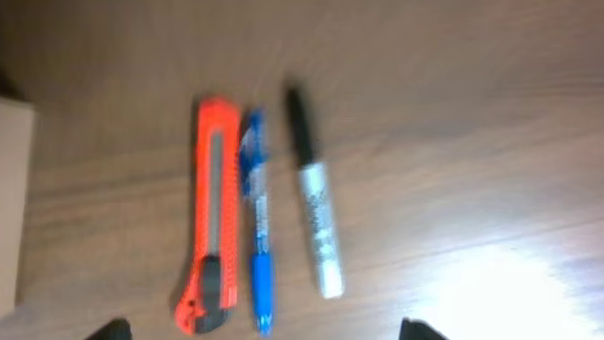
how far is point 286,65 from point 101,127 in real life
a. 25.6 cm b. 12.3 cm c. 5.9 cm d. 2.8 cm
b. 12.3 cm
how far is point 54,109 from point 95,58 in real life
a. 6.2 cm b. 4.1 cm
b. 4.1 cm
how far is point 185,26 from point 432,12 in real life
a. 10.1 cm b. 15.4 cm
b. 15.4 cm
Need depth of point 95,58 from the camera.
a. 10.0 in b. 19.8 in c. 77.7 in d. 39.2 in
a. 10.0 in
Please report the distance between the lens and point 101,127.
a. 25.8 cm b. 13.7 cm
a. 25.8 cm
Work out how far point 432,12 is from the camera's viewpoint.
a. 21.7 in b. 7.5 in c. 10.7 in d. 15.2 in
c. 10.7 in
